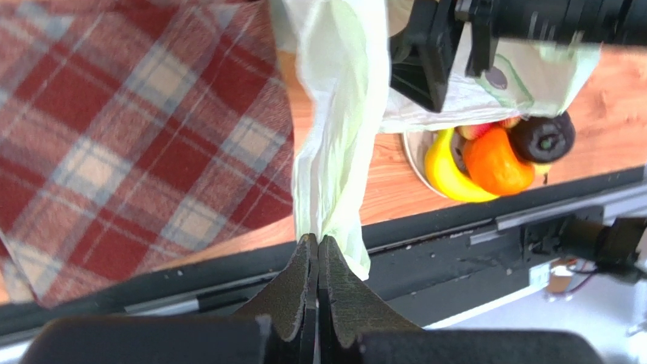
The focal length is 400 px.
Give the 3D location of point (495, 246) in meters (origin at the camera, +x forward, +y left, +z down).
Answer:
(0.563, -0.247, 0.093)

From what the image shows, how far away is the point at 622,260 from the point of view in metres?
0.504

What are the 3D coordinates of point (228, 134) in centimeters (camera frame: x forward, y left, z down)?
(35.2, 8.4, -4.2)

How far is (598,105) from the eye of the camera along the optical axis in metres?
0.630

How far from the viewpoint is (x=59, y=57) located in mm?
281

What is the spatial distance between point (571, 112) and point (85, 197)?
64.6 cm

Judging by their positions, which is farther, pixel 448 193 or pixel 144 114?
pixel 448 193

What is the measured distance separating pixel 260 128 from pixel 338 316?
0.940ft

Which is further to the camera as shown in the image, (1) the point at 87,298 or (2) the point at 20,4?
(1) the point at 87,298

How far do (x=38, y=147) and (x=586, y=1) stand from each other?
35.5 centimetres

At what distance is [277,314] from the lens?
79mm

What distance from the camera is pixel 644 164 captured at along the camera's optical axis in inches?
29.36

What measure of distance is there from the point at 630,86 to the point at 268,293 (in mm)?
798

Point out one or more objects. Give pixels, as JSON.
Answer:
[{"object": "pale green strip", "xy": [337, 109]}]

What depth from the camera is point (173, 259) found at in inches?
13.55

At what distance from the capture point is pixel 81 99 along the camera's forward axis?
297mm

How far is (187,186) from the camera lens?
0.346 metres

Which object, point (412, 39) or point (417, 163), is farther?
point (417, 163)
